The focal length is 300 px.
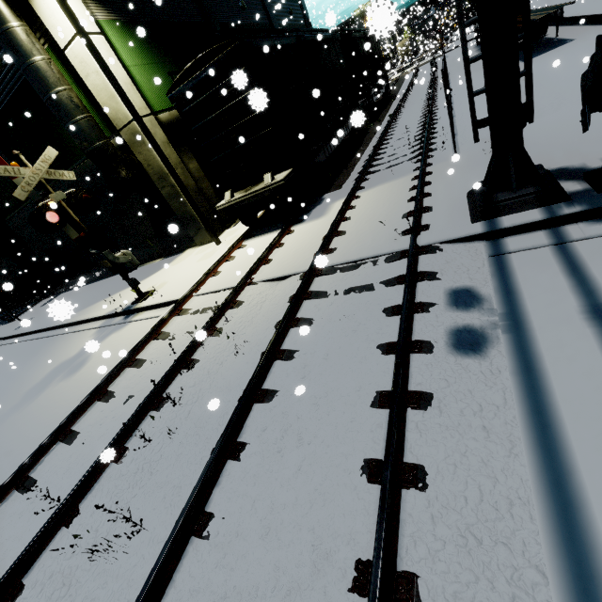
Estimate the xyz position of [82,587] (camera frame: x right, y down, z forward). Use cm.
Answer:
(-244, 319, 335)

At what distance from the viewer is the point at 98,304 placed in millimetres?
13094

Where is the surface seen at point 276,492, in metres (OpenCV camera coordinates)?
(-0.26, 2.01, 3.15)

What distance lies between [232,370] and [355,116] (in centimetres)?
412

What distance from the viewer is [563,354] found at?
316 cm

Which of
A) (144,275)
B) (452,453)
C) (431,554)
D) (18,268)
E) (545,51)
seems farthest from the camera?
(18,268)

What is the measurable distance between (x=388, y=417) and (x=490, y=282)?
2615 mm

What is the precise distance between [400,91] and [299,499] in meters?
34.6

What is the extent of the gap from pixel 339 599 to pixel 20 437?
8.40 m

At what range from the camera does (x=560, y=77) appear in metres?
11.5

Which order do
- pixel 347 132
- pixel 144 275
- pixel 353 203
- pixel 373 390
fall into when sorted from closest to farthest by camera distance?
pixel 373 390
pixel 353 203
pixel 144 275
pixel 347 132

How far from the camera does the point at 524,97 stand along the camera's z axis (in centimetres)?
1090

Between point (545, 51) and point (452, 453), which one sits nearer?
point (452, 453)

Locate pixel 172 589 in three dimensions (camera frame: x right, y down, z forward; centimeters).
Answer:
(-121, 272, 284)

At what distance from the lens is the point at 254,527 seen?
9.75 feet

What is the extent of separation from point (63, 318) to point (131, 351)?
17.4 ft

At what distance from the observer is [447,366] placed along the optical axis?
3.43m

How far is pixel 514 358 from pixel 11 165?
12.0 meters

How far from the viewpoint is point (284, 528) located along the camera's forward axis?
2.85 meters

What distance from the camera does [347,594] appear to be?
2.27 meters

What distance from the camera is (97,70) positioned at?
973cm

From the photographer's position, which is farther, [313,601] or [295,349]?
[295,349]

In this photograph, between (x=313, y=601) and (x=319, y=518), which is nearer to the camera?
(x=313, y=601)
